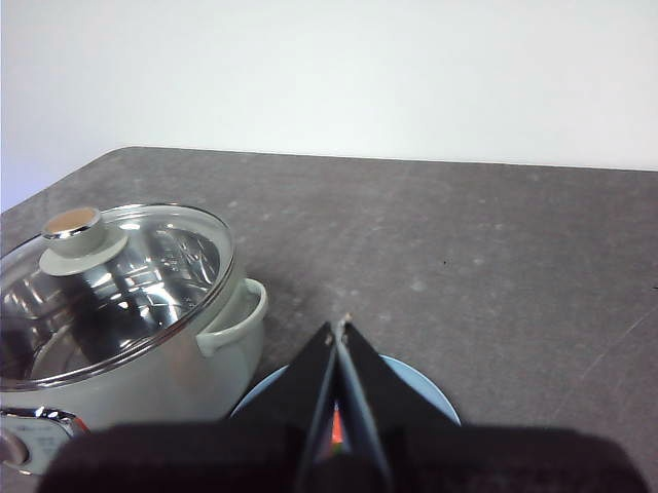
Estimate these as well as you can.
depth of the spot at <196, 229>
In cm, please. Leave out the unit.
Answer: 46.2
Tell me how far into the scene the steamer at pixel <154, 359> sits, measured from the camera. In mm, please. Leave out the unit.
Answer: 327
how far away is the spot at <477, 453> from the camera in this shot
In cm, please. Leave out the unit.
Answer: 5.4
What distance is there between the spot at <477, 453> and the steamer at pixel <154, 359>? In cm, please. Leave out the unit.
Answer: 31.4
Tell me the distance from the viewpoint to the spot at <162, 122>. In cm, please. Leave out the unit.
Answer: 97.4
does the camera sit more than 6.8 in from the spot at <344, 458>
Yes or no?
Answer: No.
